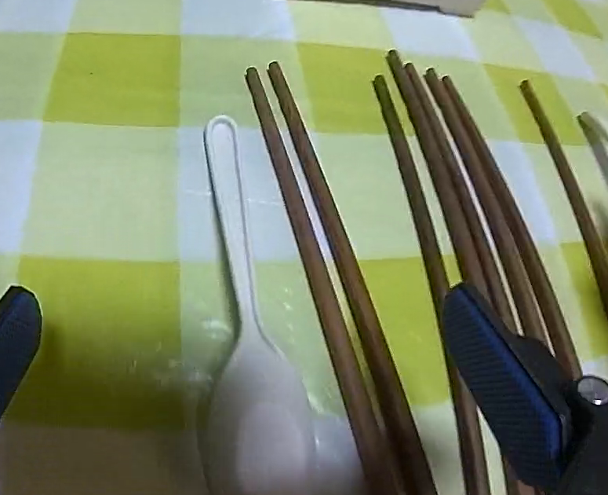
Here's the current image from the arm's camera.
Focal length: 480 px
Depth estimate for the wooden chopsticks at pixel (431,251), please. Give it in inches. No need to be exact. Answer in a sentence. The wooden chopsticks at pixel (431,251) is at a depth of 7in.
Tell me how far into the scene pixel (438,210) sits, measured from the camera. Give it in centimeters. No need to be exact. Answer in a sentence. Pixel (438,210) lies at roughly 20cm from the camera.
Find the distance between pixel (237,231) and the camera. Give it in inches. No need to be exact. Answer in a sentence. Measured from the camera, pixel (237,231) is 7in away.
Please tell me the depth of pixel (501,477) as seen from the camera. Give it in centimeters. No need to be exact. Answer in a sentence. From the viewpoint of this photo, pixel (501,477) is 16cm away.
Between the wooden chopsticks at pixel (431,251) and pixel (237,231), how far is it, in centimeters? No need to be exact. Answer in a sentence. The straight-line distance between pixel (237,231) and the wooden chopsticks at pixel (431,251) is 8cm.
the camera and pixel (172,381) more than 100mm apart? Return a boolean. true
